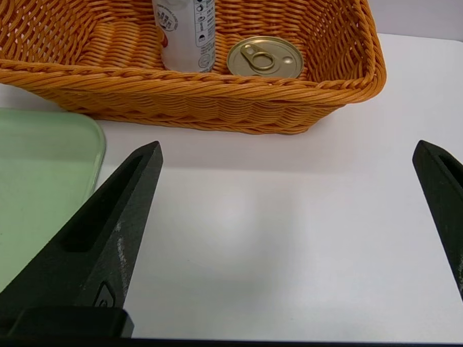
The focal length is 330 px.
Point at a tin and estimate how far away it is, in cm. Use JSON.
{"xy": [265, 57], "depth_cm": 29.8}
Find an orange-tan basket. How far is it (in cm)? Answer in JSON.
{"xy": [55, 38], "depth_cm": 29.7}
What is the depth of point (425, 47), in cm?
41.2
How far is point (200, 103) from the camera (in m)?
0.252
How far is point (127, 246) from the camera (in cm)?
8.9
